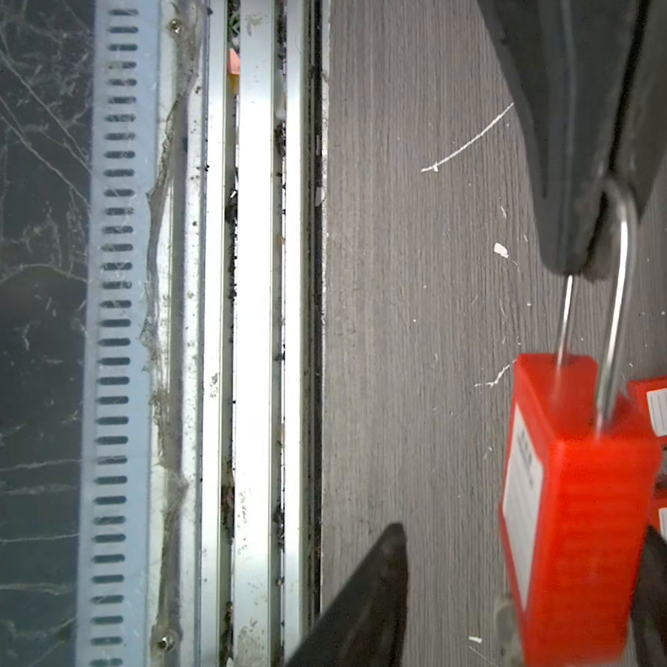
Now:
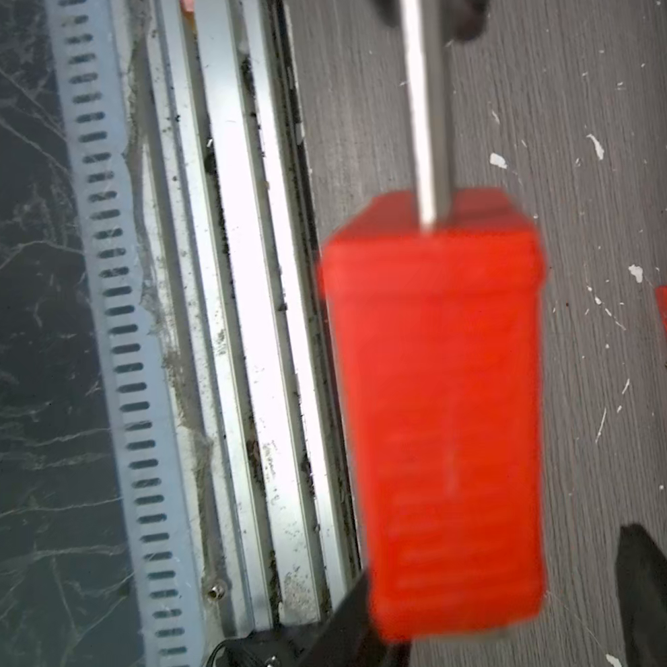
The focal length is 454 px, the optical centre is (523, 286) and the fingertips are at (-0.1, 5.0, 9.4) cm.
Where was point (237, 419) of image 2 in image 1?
[217, 463]
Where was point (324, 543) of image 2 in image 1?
[285, 598]
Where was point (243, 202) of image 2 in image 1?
[257, 254]
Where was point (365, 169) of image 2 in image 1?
[378, 240]
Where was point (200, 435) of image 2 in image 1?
[176, 476]
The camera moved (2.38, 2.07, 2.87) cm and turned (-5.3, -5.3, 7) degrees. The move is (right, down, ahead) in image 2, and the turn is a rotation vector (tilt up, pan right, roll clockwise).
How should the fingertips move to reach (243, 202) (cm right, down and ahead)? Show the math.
Match in image 1: (257, 254)
Lens distortion: small
Without the rotation = (257, 254) rotated by (5.3, 5.3, -7) degrees = (305, 243)
Shift in x = 305 − 243 = 62 px
Pixels from centre = 305 − 523 = -218 px
Depth = (focal length × move right − pixels from centre × move ahead) / shift = (454 × 2.38 − (-218) × 2.87) / 62 = (1080.52 − (-625.66)) / 62 = 1706.18 / 62 = 27.5 cm
Right of the camera ≈ -16.9 cm
Down from the camera ≈ -4.8 cm
Offset = (right, down, depth) − fingertips = (-16.9, -4.8, 27.5) − (-0.1, 5.0, 9.4) = (-16.8, -9.8, 18.1) cm
Between the fingers? no
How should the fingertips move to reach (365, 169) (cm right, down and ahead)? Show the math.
Match in image 1: (378, 240)
Lens distortion: small
Without the rotation = (378, 240) rotated by (5.3, 5.3, -7) degrees = (415, 214)
Shift in x = 415 − 365 = 50 px
Pixels from centre = 415 − 523 = -108 px
Depth = (focal length × move right − pixels from centre × move ahead) / shift = (454 × 2.38 − (-108) × 2.87) / 50 = (1080.52 − (-309.96)) / 50 = 1390.48 / 50 = 27.8 cm
Right of the camera ≈ -9.7 cm
Down from the camera ≈ -6.8 cm
Offset = (right, down, depth) − fingertips = (-9.7, -6.8, 27.8) − (-0.1, 5.0, 9.4) = (-9.6, -11.8, 18.4) cm
Between the fingers? no
